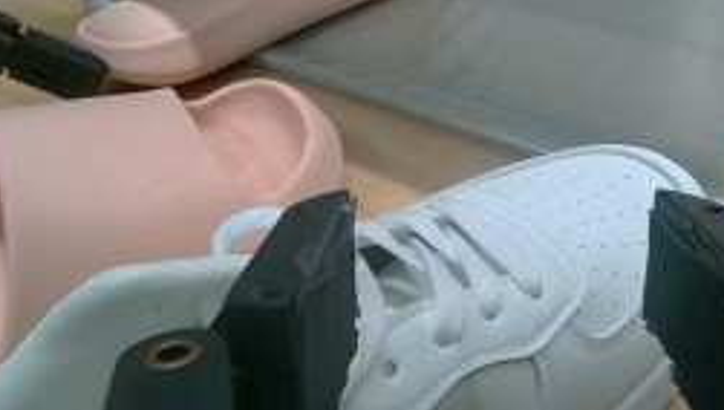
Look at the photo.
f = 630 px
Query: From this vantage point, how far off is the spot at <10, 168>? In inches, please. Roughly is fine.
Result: 9 in
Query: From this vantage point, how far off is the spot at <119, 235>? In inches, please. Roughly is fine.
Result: 9 in
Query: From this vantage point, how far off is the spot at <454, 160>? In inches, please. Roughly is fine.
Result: 12 in
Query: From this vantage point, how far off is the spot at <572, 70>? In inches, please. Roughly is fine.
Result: 13 in
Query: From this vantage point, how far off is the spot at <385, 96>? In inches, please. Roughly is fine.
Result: 14 in
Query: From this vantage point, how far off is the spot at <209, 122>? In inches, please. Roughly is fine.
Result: 12 in
